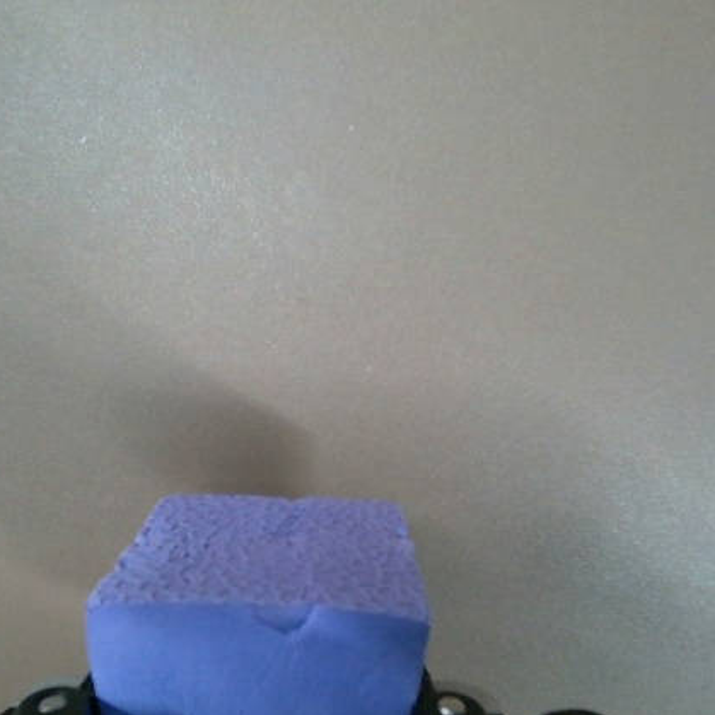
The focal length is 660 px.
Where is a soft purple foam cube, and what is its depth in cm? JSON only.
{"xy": [258, 627], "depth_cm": 11.3}
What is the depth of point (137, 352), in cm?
20.1
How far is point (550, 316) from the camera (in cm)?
20.0
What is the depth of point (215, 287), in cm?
19.8
